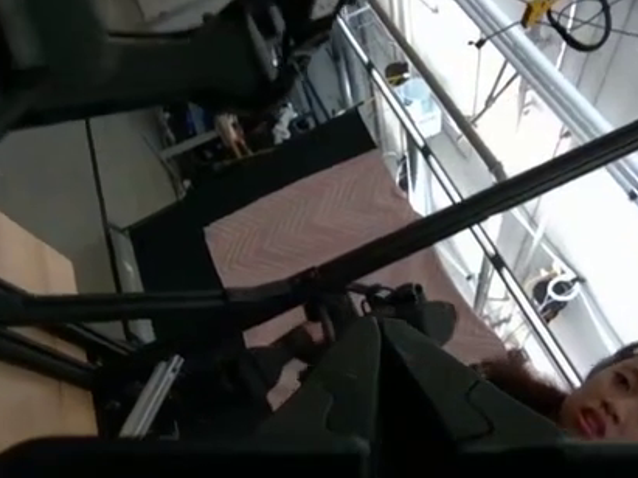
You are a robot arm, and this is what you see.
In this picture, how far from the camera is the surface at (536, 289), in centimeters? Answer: 468.3 centimeters
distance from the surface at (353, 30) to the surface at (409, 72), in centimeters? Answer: 80.1 centimeters
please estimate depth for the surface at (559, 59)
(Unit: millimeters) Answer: 3271 millimeters
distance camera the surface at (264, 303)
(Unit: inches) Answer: 21.6 inches
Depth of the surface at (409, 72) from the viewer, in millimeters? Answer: 4938 millimeters
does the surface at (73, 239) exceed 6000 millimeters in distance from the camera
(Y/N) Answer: N
